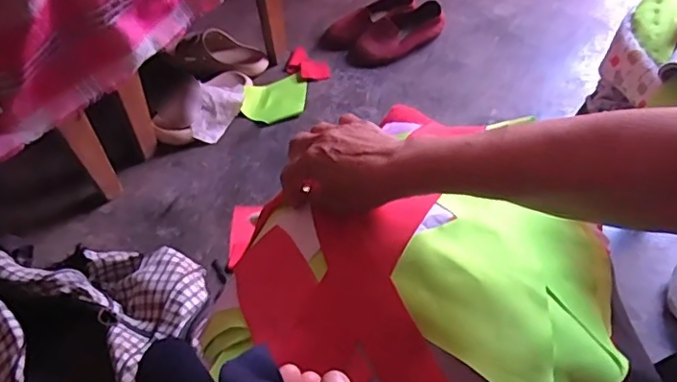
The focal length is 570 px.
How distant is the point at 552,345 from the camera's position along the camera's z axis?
412 mm

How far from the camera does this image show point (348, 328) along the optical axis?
41.3cm

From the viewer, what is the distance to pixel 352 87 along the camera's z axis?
1.14 metres

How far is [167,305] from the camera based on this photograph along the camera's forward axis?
749mm

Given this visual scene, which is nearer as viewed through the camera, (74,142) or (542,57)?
(74,142)

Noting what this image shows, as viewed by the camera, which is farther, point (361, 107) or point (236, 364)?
point (361, 107)

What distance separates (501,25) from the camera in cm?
127.5

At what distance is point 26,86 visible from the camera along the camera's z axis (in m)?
0.69

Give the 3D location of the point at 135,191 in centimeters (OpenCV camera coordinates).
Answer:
(-35.0, 0.1, 98.2)

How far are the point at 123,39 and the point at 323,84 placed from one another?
497 mm

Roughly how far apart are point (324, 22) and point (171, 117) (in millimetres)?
463

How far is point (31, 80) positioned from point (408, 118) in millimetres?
455

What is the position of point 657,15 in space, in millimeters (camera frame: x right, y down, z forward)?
(308, -169, 548)

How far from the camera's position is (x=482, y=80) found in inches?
45.28

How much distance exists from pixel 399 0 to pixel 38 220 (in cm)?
85.6

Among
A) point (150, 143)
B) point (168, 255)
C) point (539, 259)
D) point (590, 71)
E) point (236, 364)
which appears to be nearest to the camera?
point (236, 364)

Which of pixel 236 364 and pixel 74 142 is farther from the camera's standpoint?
pixel 74 142

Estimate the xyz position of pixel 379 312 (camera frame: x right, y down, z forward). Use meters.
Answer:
(0.030, 0.089, 0.418)

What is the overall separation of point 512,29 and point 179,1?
793 millimetres

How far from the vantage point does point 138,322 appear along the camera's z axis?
2.479 feet

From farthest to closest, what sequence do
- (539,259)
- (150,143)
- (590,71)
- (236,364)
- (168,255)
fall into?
(590,71)
(150,143)
(168,255)
(539,259)
(236,364)

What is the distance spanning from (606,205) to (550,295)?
0.354 feet

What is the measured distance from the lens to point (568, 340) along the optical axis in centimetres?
42.1
